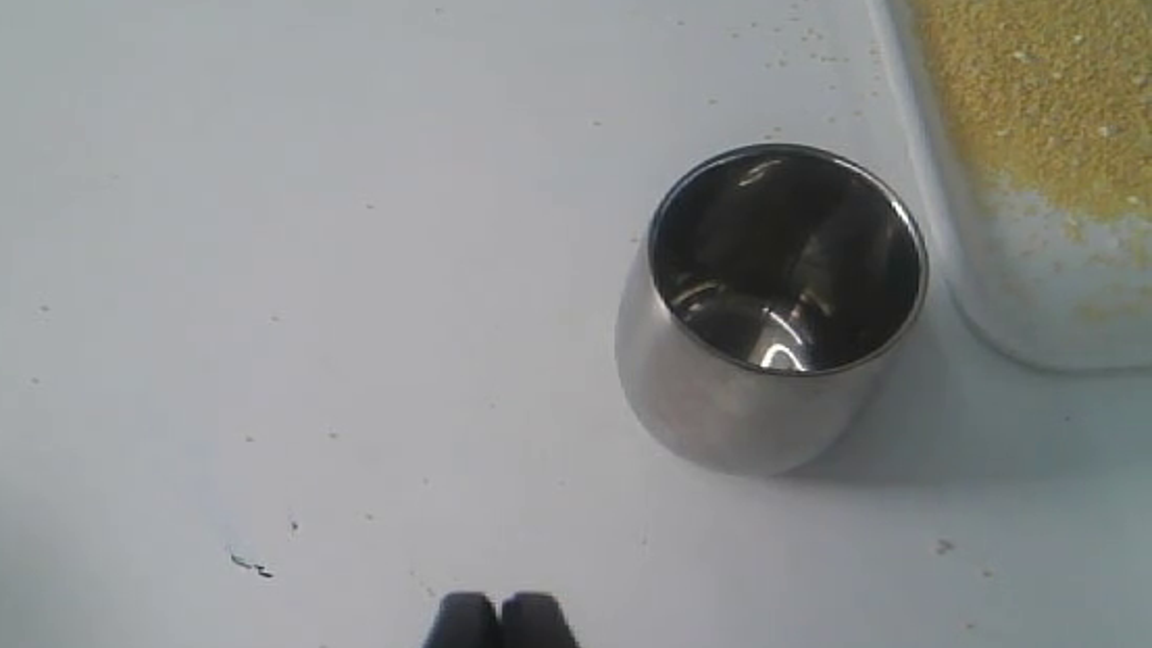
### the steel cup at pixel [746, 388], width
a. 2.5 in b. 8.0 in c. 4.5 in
a.

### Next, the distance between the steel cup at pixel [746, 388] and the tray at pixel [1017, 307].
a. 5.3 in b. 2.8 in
a.

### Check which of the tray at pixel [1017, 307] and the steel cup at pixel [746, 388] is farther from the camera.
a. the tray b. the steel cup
a.

